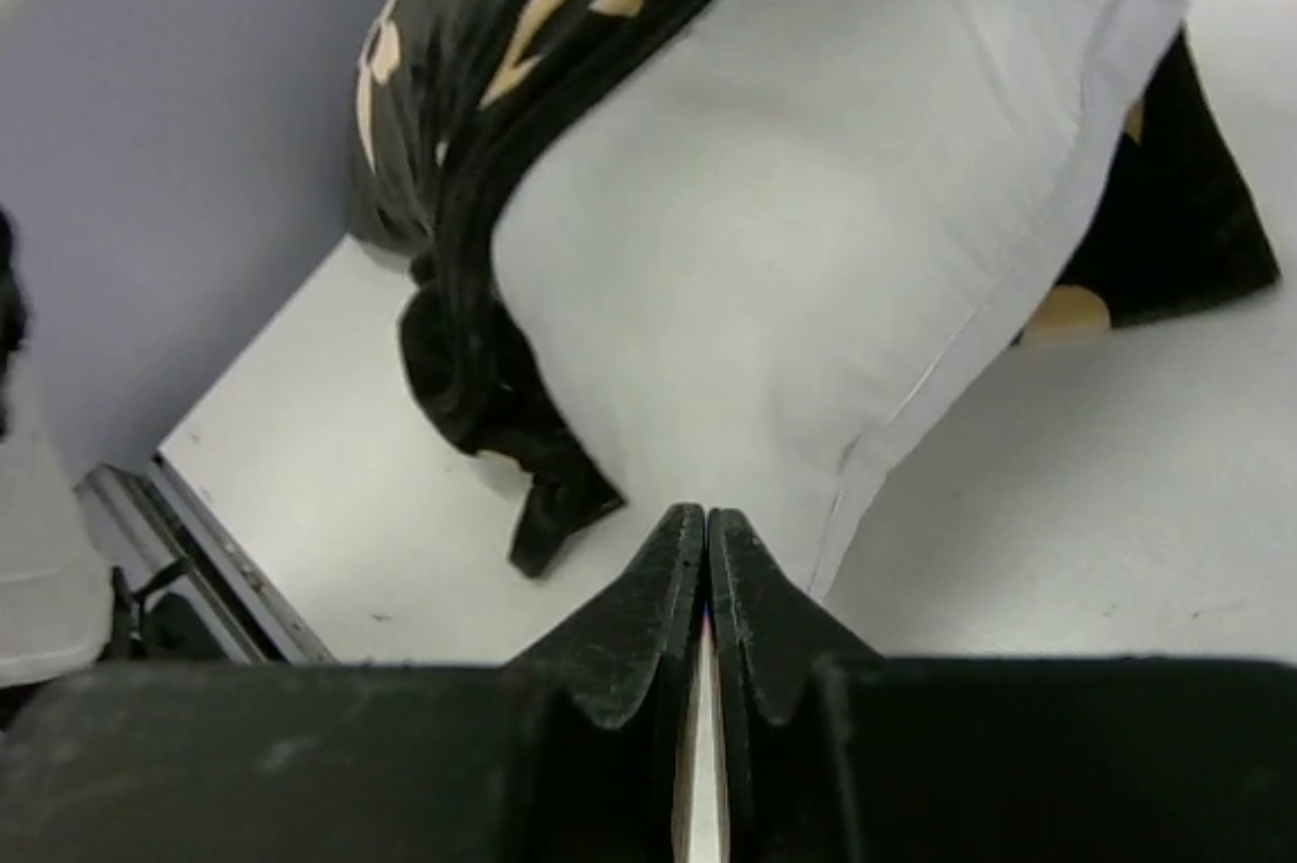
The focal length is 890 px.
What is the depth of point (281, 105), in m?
0.75
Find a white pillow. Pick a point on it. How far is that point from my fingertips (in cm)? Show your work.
Where the fingertips would meet: pixel (689, 509), depth ≈ 14.9 cm
White pillow: pixel (769, 258), depth ≈ 35.5 cm
Forward = object depth - fingertip depth = 35.5 - 14.9 = 20.6 cm
Right of the fingertips ≈ 2.8 cm
Down from the fingertips ≈ -7.4 cm
Total distance = sqrt(forward^2 + right^2 + down^2) = sqrt(20.6^2 + 2.8^2 + (-7.4)^2) = 22.1 cm
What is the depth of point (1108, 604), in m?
0.41
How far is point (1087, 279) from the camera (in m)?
0.46
